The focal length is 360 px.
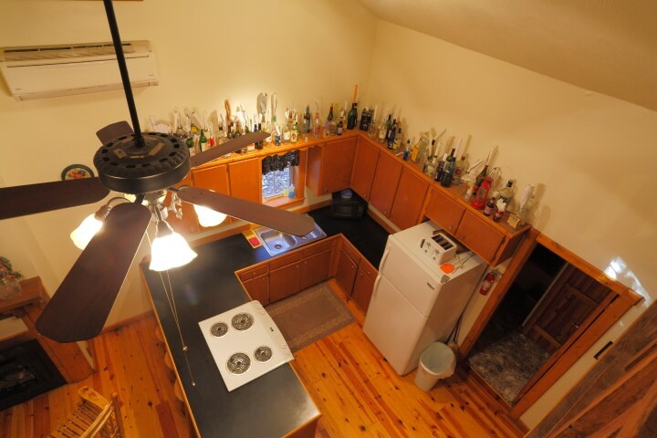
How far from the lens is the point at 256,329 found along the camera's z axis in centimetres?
291

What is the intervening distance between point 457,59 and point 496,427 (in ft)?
10.4

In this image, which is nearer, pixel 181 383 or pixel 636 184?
pixel 636 184

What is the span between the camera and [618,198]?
7.03 feet

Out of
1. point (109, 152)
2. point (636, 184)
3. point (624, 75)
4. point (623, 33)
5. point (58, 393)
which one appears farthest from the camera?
point (58, 393)

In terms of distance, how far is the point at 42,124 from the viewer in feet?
7.71

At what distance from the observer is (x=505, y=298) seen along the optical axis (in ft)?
14.5

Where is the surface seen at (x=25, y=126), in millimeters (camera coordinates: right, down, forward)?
(-1941, -593, 2299)

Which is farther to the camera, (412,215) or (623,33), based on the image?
(412,215)

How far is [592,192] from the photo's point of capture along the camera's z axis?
7.34 feet

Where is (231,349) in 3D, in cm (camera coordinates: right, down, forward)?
(-75, 100, 276)

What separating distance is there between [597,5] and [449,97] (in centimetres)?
183

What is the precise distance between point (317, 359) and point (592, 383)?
9.16 ft

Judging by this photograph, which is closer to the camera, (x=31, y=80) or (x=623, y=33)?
(x=623, y=33)

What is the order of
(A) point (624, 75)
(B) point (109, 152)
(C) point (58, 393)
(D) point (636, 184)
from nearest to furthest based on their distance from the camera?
(B) point (109, 152), (A) point (624, 75), (D) point (636, 184), (C) point (58, 393)

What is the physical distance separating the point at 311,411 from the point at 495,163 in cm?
225

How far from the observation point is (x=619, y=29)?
3.94 ft

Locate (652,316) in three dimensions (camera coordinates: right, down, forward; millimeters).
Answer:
(1142, 342, 1265)

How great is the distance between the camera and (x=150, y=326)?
12.1ft

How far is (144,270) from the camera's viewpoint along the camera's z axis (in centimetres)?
330

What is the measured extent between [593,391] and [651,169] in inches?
62.3

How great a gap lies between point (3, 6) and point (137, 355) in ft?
9.48

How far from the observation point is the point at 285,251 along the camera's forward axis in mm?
3717
